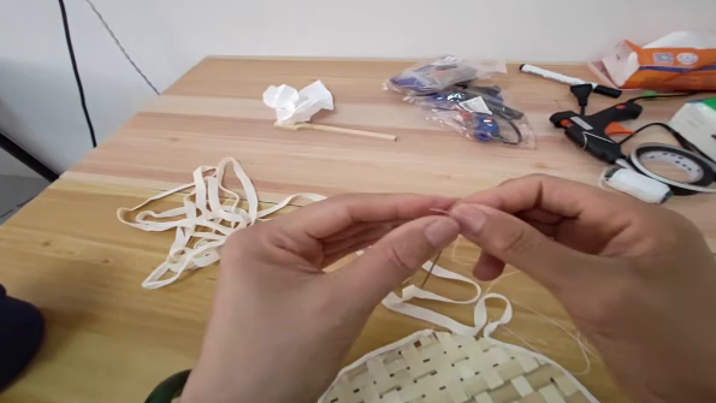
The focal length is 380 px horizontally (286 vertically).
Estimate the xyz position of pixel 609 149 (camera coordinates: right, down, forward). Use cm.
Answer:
(28.1, -7.8, 42.5)

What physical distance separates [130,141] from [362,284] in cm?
52.4

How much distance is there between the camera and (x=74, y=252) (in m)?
0.42

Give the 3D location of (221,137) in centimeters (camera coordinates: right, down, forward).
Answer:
(-19.2, -11.9, 51.8)

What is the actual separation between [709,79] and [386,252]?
628 mm

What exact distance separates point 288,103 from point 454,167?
0.25 meters

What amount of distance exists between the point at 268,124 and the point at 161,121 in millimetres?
177

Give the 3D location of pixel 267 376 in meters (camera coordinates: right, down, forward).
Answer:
(-0.028, 0.068, 0.138)

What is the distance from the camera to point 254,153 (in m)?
0.49

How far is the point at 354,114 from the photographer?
0.53 m

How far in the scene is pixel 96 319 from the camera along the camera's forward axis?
1.239 feet

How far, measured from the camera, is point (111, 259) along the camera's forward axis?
16.10 inches

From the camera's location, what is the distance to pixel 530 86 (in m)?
0.54

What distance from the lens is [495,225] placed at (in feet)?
0.50

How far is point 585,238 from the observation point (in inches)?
6.52

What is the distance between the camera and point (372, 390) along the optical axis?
12.67 inches

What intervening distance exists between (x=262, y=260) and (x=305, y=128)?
1.300 feet

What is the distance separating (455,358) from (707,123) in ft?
1.36
